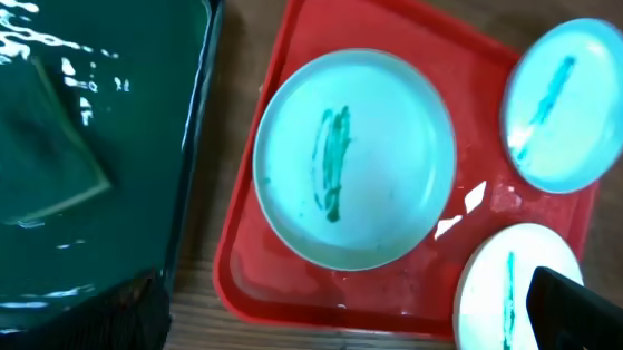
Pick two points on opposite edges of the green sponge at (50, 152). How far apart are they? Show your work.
Real size ≈ 8.8 cm
Edge pixels: (50, 84), (50, 214)
Size in pixels = 214 - 84 = 130 px
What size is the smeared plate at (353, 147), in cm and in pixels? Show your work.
Real size ≈ 19.1 cm
Edge pixels: (354, 49), (354, 270)
Size in pixels = 270 - 49 = 221 px
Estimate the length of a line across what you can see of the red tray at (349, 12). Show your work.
Real size ≈ 30.4 cm
Edge pixels: (377, 330), (461, 23)
Size in pixels = √((461 - 377)² + (330 - 23)²) = 318 px
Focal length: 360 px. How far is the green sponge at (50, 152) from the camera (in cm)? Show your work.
Distance = focal length · real size / size in pixels = 360 · 8.8 / 130 = 24.4 cm
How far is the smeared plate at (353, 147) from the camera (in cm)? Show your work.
Distance = focal length · real size / size in pixels = 360 · 19.1 / 221 = 31.1 cm
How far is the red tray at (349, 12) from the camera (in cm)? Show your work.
Distance = focal length · real size / size in pixels = 360 · 30.4 / 318 = 34.4 cm
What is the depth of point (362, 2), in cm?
32.3
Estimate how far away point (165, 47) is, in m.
0.265
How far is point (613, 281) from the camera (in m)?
0.479
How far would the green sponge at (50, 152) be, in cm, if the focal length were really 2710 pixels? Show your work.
Distance = focal length · real size / size in pixels = 2710 · 8.8 / 130 = 183.4 cm
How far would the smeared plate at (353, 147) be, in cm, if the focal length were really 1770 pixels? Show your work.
Distance = focal length · real size / size in pixels = 1770 · 19.1 / 221 = 153.0 cm
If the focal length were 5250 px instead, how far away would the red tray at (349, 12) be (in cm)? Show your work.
Distance = focal length · real size / size in pixels = 5250 · 30.4 / 318 = 501.9 cm
